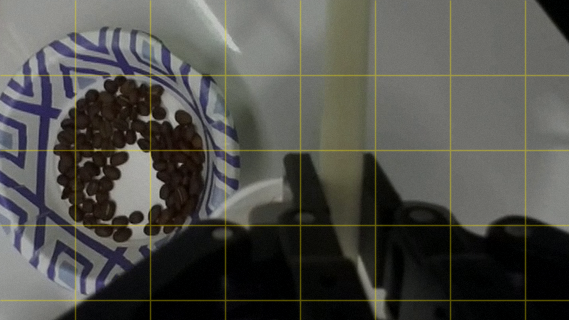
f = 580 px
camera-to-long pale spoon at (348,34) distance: 15.7 cm
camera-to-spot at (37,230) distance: 34.2 cm
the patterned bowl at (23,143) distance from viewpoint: 34.5 cm
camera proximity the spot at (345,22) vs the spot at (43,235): The spot at (345,22)
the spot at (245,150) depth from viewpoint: 34.7 cm
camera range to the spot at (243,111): 34.6 cm
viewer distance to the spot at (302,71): 34.2 cm
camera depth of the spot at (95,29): 35.3 cm
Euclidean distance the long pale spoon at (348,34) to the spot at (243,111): 19.3 cm
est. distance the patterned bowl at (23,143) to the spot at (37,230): 5.4 cm
